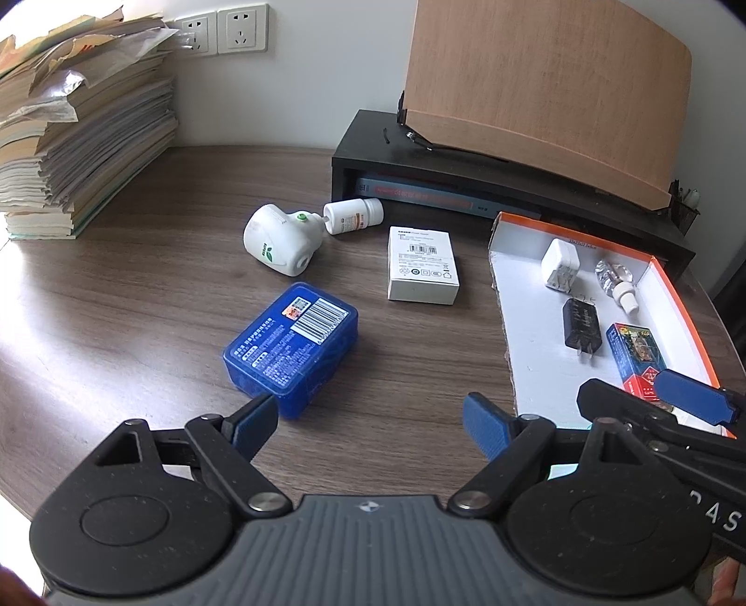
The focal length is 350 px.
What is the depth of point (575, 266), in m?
0.30
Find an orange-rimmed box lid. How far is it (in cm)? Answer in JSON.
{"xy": [522, 364], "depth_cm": 26.7}
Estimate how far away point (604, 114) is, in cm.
30.0
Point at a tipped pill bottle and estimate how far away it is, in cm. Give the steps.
Pixel: (353, 216)
Opposite edges: (350, 199), (357, 230)
Apparent size = sqrt((357 - 350)^2 + (230 - 199)^2) = 32 px
Actual size: about 3.3 cm
Depth = focal length * actual size / apparent size = 350 * 3.3 / 32 = 36.1 cm
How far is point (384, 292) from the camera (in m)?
0.31
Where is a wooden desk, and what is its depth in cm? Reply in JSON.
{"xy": [140, 303], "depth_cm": 27.2}
